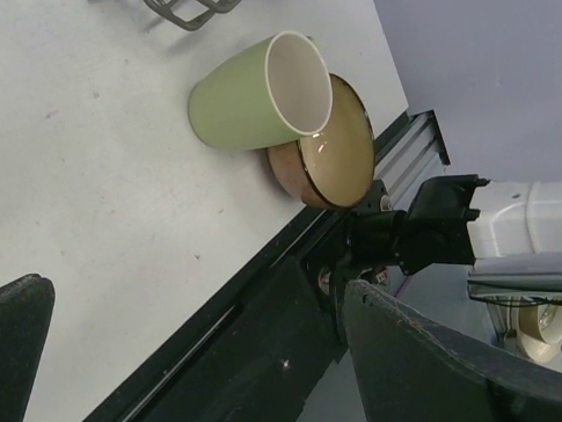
Input: The brown bowl at (322,164) won't move. To reach it, does the pale green mug go up or down in the image?
Output: Down
Input: Looking at this image, is the pale green mug narrow enough for a gripper whose fingers open to 5 cm? Return a boolean.
Output: False
